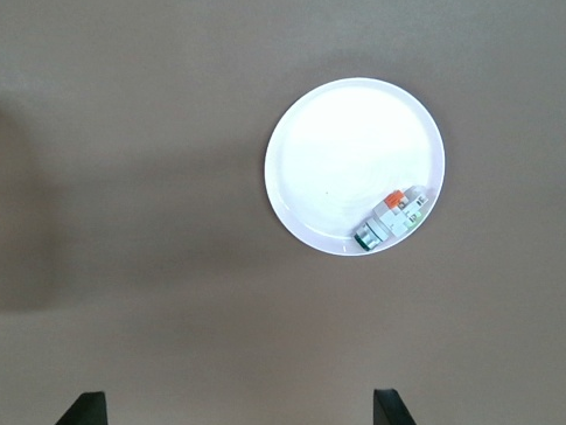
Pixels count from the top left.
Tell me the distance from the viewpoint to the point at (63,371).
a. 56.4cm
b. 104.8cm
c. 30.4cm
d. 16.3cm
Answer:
a
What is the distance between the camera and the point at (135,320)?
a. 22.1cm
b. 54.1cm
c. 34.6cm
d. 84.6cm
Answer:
b
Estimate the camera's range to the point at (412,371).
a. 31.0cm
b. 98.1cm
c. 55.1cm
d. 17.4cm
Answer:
c
